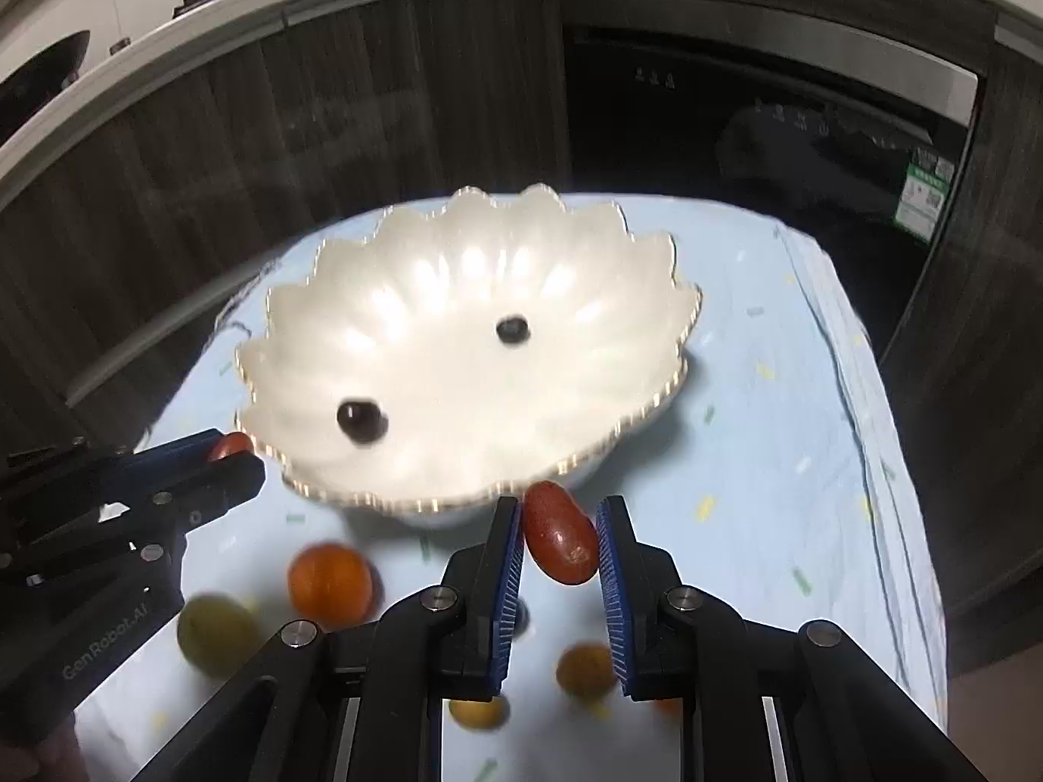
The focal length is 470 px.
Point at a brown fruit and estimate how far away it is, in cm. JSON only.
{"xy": [562, 541], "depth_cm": 10.7}
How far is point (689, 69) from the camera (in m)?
0.442
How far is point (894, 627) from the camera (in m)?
0.161
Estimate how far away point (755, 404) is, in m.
0.269
